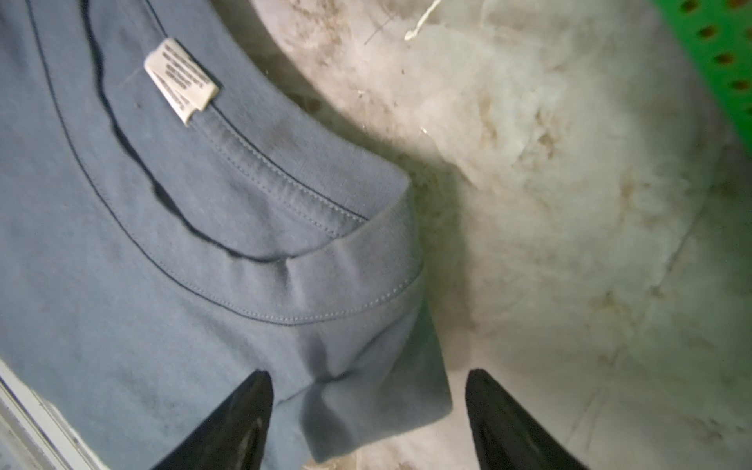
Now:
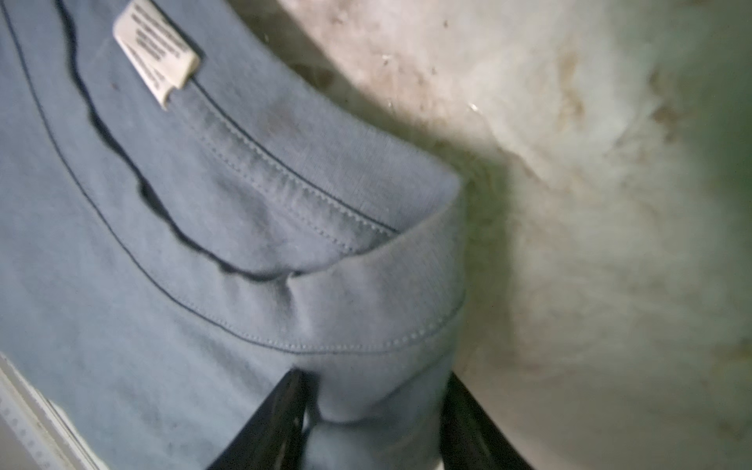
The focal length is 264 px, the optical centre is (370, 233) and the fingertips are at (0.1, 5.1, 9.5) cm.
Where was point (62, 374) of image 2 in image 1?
[57, 367]
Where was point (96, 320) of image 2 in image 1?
[98, 311]
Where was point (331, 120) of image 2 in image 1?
[321, 138]
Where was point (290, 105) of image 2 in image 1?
[289, 126]
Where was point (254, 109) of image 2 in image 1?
[261, 128]
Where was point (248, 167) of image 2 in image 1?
[255, 172]
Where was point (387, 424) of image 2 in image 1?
[367, 370]
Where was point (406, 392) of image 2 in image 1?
[380, 342]
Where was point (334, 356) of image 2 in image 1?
[322, 323]
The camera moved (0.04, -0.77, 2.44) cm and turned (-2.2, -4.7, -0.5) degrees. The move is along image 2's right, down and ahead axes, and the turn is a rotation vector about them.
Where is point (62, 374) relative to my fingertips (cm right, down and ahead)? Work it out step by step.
In image 1: (57, 367)
Lens distortion: small
Corrected for the turn = (57, 367) rotated by (2.2, 4.7, 0.5) degrees = (108, 341)
Disparity in x = 108 - 62 = 46 px
Pixels from centre = 108 - 370 = -262 px
Depth = (focal length * move right - pixels from centre * move ahead) / disparity = (264 * 0.04 - (-262) * 2.44) / 46 = (10.56 - (-639.28)) / 46 = 649.84 / 46 = 14.1 cm
Right of the camera ~ -16.5 cm
Down from the camera ~ 7.0 cm
From the fingertips = (right, down, depth) - fingertips = (-16.5, 7.0, 14.1) - (0.1, 5.1, 9.5) = (-16.6, 1.9, 4.6) cm
Would closing now pinch that exact spot? no
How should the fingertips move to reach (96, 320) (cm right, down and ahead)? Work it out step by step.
In image 1: (98, 311)
Lens distortion: small
Corrected for the turn = (98, 311) rotated by (2.2, 4.7, 0.5) degrees = (141, 293)
Disparity in x = 141 - 96 = 45 px
Pixels from centre = 141 - 370 = -229 px
Depth = (focal length * move right - pixels from centre * move ahead) / disparity = (264 * 0.04 - (-229) * 2.44) / 45 = (10.56 - (-558.76)) / 45 = 569.32 / 45 = 12.7 cm
Right of the camera ~ -13.2 cm
Down from the camera ~ 3.9 cm
From the fingertips = (right, down, depth) - fingertips = (-13.2, 3.9, 12.7) - (0.1, 5.1, 9.5) = (-13.3, -1.2, 3.2) cm
Would closing now pinch that exact spot? no
